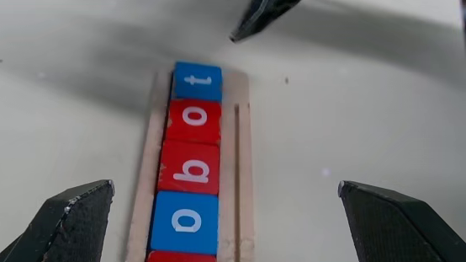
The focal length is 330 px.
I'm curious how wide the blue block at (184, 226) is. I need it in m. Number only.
0.030
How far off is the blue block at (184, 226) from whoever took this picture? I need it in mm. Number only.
156
